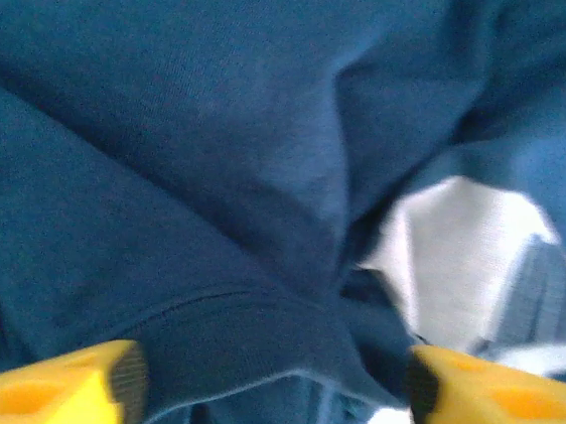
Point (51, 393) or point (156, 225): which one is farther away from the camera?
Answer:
point (156, 225)
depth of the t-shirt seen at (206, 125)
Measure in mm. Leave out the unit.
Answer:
119
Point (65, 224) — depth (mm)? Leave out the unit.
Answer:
113
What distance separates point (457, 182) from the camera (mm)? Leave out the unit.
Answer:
137
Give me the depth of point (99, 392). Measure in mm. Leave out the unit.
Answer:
73
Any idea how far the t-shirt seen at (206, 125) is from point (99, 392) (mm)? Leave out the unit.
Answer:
76
